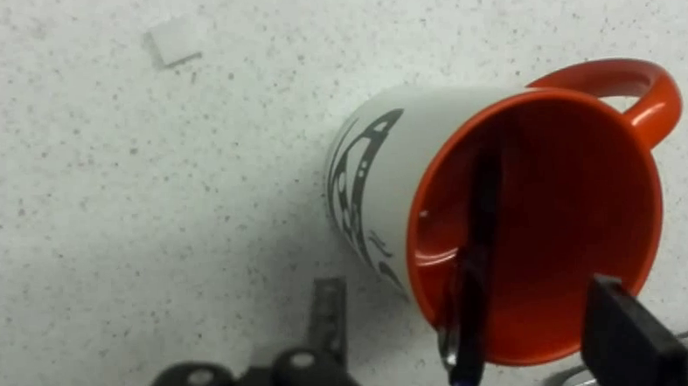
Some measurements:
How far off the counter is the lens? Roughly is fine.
about 10 inches
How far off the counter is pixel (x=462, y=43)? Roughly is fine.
about 0 inches
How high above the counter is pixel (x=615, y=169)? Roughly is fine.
about 3 inches
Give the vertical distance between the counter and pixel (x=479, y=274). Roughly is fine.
about 3 inches
